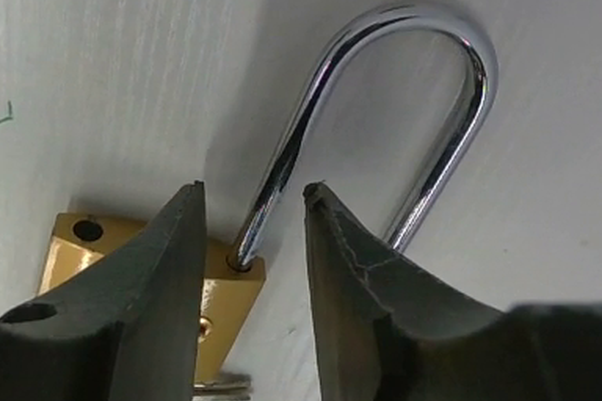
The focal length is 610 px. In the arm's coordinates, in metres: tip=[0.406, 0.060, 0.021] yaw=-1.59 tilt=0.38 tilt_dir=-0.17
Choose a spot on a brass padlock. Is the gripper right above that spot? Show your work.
Brass padlock: pixel (218, 289)
Where the gripper would land: (253, 169)
Error right in the picture ≈ -0.010 m
Error up in the picture ≈ -0.028 m
Picture right, in the arm's axes = (cos(yaw), sin(yaw)) = (cos(-1.59), sin(-1.59)) = (-0.019, -1.000)
Picture up, in the arm's axes = (-sin(yaw), cos(yaw)) = (1.000, -0.019)
Move = error right × picture right + error up × picture up = -0.010 × (-0.019, -1.000) + (-0.028) × (1.000, -0.019) = (-0.028, 0.011) m
Target = tip + move = (0.406, 0.060) + (-0.028, 0.011) = (0.378, 0.071) m
Distance to move = √((-0.028)² + 0.011²) = 0.030 m
Lined up (within 0.02 m)? 0.030 ≥ 0.02, so no
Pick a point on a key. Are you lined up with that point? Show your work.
Key: pixel (220, 384)
Where the gripper would land: (253, 169)
Error right in the picture ≈ -0.012 m
Error up in the picture ≈ -0.085 m
Picture right, in the arm's axes = (cos(yaw), sin(yaw)) = (cos(-1.59), sin(-1.59)) = (-0.019, -1.000)
Picture up, in the arm's axes = (-sin(yaw), cos(yaw)) = (1.000, -0.019)
Move = error right × picture right + error up × picture up = -0.012 × (-0.019, -1.000) + (-0.085) × (1.000, -0.019) = (-0.085, 0.014) m
Target = tip + move = (0.406, 0.060) + (-0.085, 0.014) = (0.321, 0.074) m
Distance to move = √((-0.085)² + 0.014²) = 0.086 m
Lined up (within 0.02 m)? 0.086 ≥ 0.02, so no
